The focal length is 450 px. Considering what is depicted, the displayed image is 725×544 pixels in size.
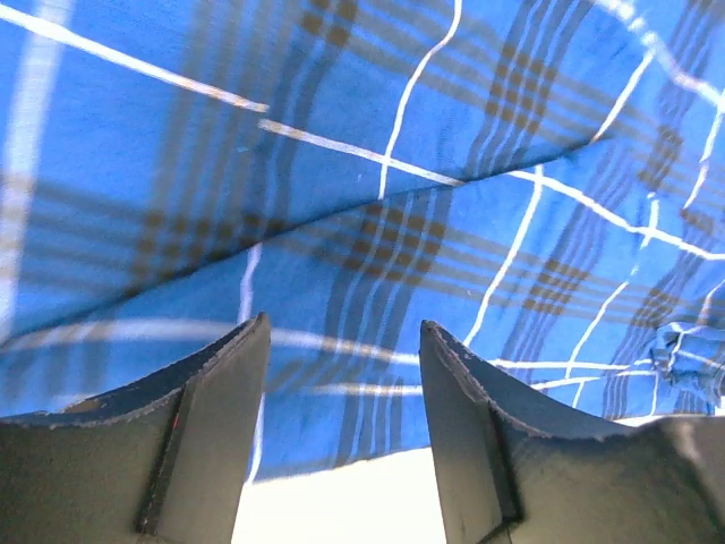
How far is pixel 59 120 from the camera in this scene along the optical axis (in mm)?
136

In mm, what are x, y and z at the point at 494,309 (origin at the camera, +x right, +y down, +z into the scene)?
(75, 20, 248)

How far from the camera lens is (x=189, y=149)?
6.11 inches

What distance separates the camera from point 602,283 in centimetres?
28.2

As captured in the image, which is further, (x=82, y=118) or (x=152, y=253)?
(x=152, y=253)

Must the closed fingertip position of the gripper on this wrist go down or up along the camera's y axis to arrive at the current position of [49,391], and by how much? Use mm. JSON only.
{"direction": "down", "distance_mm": 25}

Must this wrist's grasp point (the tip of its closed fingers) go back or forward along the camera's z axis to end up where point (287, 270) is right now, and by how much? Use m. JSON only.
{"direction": "forward", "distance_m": 0.039}

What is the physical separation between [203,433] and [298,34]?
0.142 metres

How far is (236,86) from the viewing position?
15.7cm

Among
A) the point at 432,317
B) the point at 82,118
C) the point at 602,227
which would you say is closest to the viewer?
the point at 82,118

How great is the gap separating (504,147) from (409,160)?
0.058 metres

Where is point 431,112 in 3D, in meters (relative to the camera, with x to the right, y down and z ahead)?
(0.032, -0.073, 0.200)

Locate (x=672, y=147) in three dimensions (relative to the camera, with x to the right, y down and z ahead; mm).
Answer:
(204, -83, 287)

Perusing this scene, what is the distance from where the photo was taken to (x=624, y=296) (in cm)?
30.2

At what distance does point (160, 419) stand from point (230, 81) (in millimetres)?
126

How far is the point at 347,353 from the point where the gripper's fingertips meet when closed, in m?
0.075

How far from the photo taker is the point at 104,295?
0.160m

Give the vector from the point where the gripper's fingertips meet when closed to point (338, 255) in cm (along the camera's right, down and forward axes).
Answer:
(-0.4, -2.6, 4.7)

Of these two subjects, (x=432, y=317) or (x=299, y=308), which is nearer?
(x=299, y=308)

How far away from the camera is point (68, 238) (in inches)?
5.85

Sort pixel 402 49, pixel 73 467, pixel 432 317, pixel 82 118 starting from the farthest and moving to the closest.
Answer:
pixel 432 317 > pixel 402 49 > pixel 82 118 > pixel 73 467

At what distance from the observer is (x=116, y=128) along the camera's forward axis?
0.144 m

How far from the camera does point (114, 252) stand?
0.511ft

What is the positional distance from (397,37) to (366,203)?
69 mm

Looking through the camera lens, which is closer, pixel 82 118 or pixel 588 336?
pixel 82 118

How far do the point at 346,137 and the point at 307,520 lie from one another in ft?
0.755
